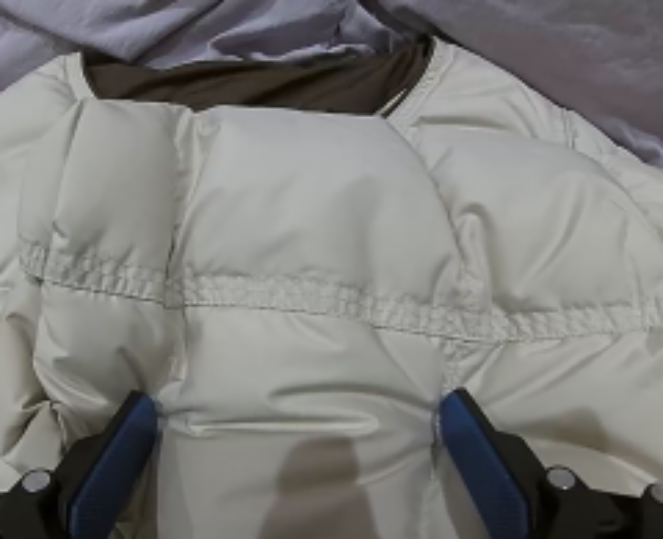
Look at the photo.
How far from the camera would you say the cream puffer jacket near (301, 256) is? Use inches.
4.2 inches, roughly.
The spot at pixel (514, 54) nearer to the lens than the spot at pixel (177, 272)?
no
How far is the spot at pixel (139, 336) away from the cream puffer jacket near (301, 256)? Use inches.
Looks like 1.9 inches.
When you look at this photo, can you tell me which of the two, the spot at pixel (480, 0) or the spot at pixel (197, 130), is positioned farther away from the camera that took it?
The spot at pixel (480, 0) is more distant.
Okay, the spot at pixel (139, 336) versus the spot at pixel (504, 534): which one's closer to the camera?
The nearer one is the spot at pixel (504, 534).
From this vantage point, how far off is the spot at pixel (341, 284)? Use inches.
About 4.2 inches.
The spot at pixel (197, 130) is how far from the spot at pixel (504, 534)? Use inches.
My estimate is 5.9 inches.
